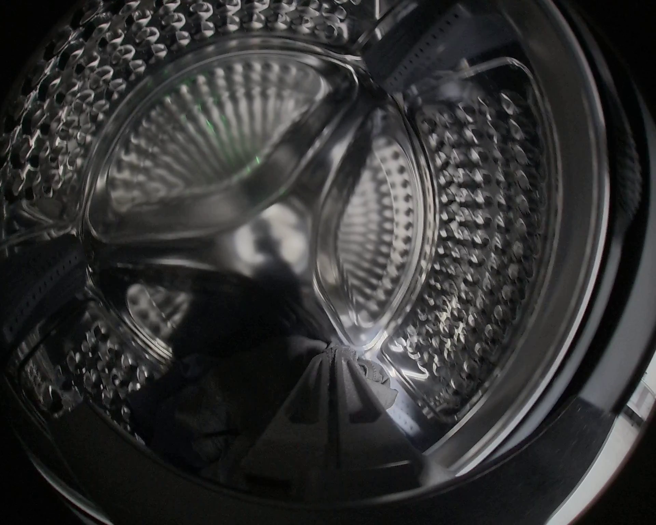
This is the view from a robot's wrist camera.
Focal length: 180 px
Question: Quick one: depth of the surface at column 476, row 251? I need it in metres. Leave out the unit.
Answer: 0.196

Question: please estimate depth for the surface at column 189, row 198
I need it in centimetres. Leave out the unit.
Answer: 14.5

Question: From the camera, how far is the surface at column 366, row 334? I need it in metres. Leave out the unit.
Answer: 0.295

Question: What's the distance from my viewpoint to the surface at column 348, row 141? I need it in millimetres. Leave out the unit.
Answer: 182

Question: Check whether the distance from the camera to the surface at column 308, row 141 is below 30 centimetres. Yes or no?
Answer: Yes.

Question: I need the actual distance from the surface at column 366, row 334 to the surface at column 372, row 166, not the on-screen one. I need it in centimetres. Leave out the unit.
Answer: 26.6

